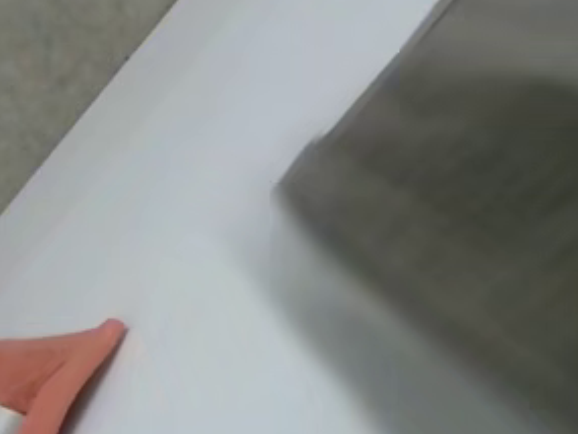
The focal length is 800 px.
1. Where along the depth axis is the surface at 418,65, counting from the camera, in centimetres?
27.9cm
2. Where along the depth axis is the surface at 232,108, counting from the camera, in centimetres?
38.7cm
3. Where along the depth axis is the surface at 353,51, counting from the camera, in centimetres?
32.5cm
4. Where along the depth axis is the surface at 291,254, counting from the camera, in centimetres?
26.9cm
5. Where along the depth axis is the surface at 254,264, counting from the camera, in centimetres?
28.4cm
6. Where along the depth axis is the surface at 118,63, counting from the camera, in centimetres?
64.2cm
